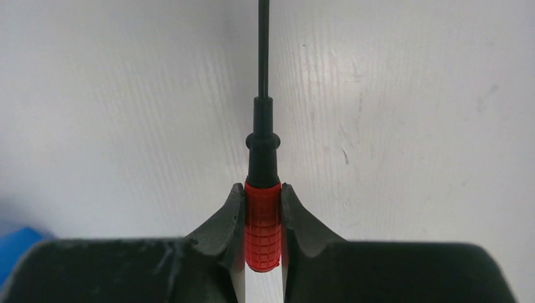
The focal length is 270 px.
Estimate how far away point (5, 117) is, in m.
0.188
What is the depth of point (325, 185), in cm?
22.1
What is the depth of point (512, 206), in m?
0.237
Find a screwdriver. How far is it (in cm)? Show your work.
Pixel: (262, 142)
Edges: (248, 136), (277, 136)
Apparent span = 277 - 248 = 29 px
Real span ≈ 1.4 cm
Distance from the camera = focal length × real span / apparent span = 270 × 1.4 / 29 = 13.0 cm
